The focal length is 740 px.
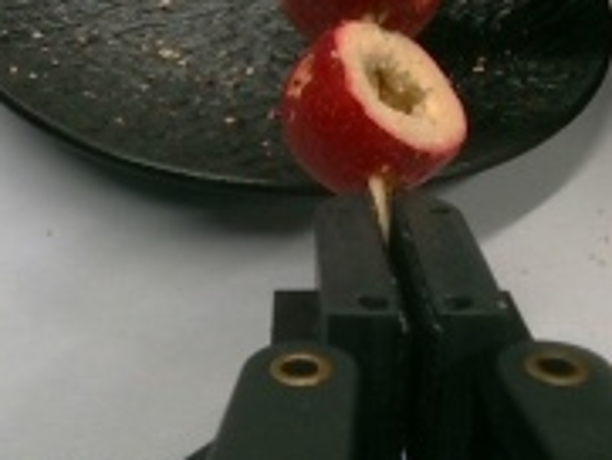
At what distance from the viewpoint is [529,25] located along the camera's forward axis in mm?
239

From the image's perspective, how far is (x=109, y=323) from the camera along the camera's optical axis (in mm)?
168

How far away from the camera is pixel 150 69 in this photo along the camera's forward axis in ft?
0.699

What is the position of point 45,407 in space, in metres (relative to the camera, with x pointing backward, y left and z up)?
(-0.153, 0.054, -0.037)

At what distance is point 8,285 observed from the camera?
0.173m

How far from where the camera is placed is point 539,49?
8.97 inches

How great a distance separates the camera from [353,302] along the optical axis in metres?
0.080

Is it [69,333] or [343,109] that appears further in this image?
[69,333]

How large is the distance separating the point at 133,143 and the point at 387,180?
81 mm

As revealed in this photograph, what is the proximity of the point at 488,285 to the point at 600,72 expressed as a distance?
0.152 metres

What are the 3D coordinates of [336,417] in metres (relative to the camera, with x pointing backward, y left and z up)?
(-0.064, -0.003, -0.016)

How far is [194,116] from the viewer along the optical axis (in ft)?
0.648

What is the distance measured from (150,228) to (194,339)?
36 mm

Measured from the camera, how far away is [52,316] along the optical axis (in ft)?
0.551

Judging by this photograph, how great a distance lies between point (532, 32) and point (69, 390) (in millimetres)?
177

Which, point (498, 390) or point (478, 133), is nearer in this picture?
point (498, 390)

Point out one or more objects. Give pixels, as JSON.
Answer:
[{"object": "wooden skewer", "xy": [380, 211]}]

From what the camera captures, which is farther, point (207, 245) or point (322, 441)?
point (207, 245)
